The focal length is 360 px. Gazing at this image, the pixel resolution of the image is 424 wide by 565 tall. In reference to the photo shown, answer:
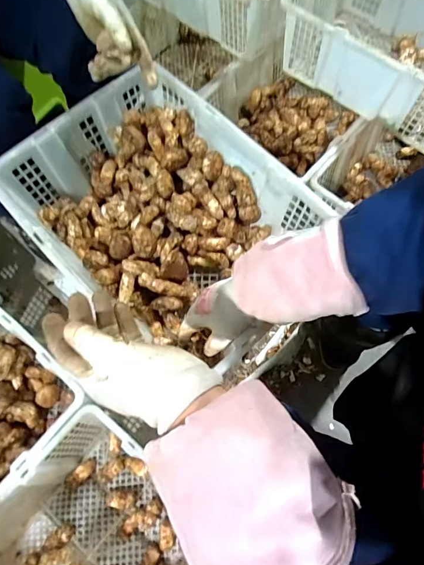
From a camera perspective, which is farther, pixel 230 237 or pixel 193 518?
pixel 230 237

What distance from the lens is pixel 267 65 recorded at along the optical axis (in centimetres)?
109.8

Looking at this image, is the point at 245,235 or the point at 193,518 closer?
the point at 193,518

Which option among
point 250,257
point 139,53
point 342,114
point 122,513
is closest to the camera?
point 250,257

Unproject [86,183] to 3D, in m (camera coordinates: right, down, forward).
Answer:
(-0.241, -0.187, 0.713)

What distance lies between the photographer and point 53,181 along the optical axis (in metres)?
0.67

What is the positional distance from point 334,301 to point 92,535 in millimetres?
718

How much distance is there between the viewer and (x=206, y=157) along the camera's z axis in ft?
2.10

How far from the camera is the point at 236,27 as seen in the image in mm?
923

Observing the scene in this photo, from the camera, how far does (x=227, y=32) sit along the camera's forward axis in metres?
0.96

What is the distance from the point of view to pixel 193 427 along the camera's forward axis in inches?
9.59

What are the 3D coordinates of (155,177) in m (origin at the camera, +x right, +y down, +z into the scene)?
(-0.096, -0.177, 0.631)

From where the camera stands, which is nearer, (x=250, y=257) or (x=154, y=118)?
(x=250, y=257)

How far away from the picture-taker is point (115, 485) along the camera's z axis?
2.494 feet

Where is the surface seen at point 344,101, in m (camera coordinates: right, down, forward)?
(0.325, -0.441, 0.903)

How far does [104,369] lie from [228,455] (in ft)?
0.39

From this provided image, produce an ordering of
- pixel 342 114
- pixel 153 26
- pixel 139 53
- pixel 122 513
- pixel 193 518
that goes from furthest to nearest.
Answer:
pixel 153 26 → pixel 342 114 → pixel 122 513 → pixel 139 53 → pixel 193 518

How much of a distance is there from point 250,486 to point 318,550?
0.06 m

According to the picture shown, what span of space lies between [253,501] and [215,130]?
0.56m

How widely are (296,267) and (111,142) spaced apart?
1.561 ft

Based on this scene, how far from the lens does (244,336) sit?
1.558 ft

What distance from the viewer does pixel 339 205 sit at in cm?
82.2

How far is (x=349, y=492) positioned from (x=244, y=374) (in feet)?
1.89
